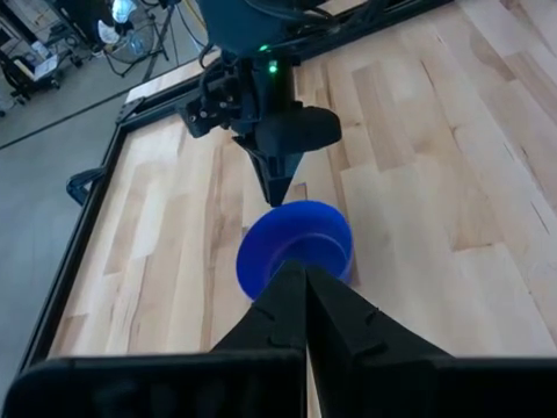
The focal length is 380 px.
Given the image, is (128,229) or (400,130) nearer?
(400,130)

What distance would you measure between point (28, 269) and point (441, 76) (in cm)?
246.7

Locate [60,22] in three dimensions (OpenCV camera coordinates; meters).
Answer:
(-2.210, -1.892, 3.768)

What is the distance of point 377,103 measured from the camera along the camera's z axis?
19.77 inches

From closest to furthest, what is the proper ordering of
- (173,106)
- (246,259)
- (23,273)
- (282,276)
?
(282,276)
(246,259)
(173,106)
(23,273)

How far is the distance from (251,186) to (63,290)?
0.30m

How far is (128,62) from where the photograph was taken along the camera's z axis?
3.53 meters

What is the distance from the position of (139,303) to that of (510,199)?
420 mm

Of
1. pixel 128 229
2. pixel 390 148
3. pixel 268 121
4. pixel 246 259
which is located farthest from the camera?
pixel 128 229

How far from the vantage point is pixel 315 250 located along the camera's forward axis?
39.0 centimetres

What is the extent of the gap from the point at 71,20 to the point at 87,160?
5.827 feet

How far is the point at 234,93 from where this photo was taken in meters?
0.33

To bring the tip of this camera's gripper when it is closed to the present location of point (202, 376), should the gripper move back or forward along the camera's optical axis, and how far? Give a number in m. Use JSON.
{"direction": "back", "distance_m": 0.074}

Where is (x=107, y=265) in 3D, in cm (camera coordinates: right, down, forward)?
(-24.2, 8.0, 52.6)

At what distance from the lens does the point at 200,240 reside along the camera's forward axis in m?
0.48

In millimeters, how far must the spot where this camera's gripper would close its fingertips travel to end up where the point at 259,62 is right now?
258

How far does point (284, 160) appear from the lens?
1.185 feet

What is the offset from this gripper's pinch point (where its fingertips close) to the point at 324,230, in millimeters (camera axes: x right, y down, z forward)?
(38, 2, 273)

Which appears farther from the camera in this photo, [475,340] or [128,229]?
[128,229]

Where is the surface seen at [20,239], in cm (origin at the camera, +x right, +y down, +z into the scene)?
(-169.9, 20.2, 242.8)

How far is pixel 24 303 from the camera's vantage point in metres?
2.01

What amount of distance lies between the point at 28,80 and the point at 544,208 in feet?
15.69

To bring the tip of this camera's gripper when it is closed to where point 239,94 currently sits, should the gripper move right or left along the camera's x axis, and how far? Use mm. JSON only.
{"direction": "left", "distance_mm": 43}

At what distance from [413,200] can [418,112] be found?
5.32 inches

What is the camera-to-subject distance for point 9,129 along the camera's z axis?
12.394 feet

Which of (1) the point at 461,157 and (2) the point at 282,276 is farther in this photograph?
(1) the point at 461,157

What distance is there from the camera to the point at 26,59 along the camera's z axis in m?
3.84
